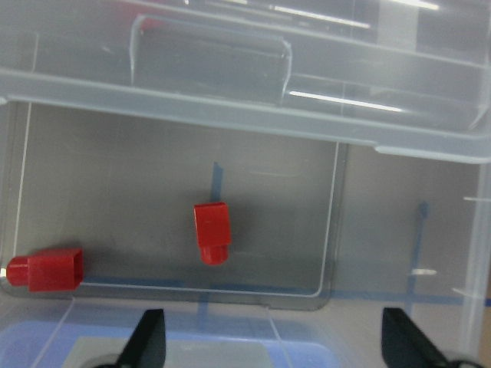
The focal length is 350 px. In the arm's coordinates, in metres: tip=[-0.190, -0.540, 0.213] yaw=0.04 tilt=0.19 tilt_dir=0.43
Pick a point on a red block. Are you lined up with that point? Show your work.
Red block: at (212, 220)
Going straight down, the gripper lands at: (229, 240)
Error right in the image ≈ -0.015 m
Error up in the image ≈ 0.020 m
Image right, in the arm's axes = (cos(yaw), sin(yaw)) = (cos(0.04), sin(0.04)) = (0.999, 0.040)
Image up, in the arm's axes = (-sin(yaw), cos(yaw)) = (-0.040, 0.999)
Move = error right · image right + error up · image up = -0.015 · (0.999, 0.040) + 0.020 · (-0.040, 0.999) = (-0.016, 0.019) m
Target = tip + move = (-0.190, -0.540) + (-0.016, 0.019) = (-0.206, -0.521) m
Distance to move = √((-0.016)² + 0.019²) = 0.025 m
Lined up (within 0.02 m)? 0.025 ≥ 0.02, so no
